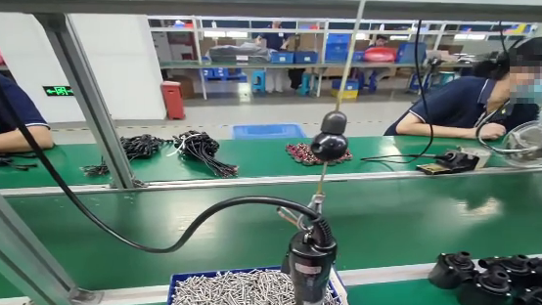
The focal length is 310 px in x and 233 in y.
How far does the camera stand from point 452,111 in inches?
51.67

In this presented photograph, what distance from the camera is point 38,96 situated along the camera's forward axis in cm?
409.1

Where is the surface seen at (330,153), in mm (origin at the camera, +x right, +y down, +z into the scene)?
(35, 2, 185)

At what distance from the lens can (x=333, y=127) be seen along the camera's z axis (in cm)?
18.4

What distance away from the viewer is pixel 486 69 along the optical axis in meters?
1.360

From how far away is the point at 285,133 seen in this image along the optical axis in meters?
1.732

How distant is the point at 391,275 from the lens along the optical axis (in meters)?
0.464

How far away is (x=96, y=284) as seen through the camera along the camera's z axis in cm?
74.9

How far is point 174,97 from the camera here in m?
4.317

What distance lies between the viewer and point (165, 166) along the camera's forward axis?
3.574ft
